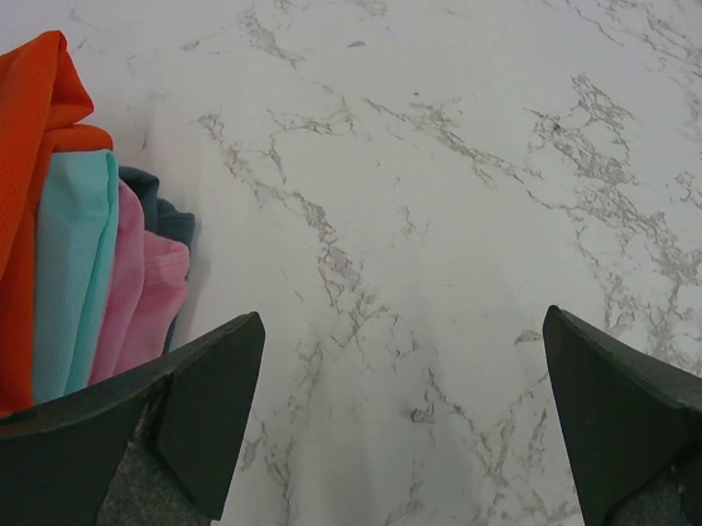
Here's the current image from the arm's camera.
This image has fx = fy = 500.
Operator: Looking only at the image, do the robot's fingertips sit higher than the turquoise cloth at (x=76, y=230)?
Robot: No.
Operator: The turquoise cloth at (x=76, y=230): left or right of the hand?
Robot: Easy: left.
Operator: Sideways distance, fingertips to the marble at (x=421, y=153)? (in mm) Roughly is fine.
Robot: That's 10 millimeters right.
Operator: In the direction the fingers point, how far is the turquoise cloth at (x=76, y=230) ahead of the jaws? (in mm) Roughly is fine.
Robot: 35 millimeters more.
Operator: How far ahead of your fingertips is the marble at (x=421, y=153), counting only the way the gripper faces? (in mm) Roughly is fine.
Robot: 151 millimeters.
